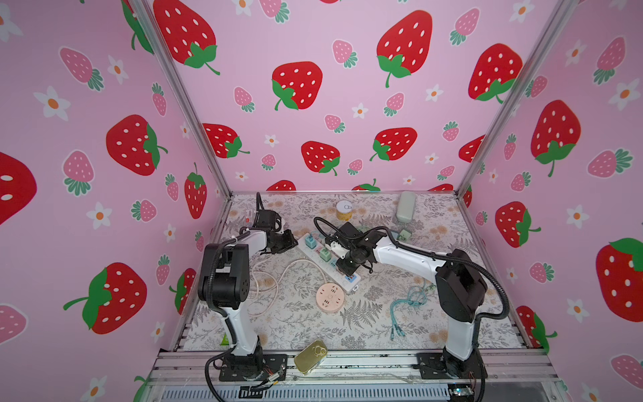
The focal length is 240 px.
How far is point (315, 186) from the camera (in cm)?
125.9
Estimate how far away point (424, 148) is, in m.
1.093
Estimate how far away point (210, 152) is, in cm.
106.6
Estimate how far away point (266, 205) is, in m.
1.195
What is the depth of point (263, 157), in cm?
112.4
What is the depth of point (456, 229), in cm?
110.3
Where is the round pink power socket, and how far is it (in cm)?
(330, 297), 87.3 cm
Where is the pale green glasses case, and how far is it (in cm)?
(406, 203), 116.2 cm
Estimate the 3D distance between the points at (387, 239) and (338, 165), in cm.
60.6
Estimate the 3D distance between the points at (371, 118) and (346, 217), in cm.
42.9
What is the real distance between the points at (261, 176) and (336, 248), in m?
0.591
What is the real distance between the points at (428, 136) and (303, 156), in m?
0.551
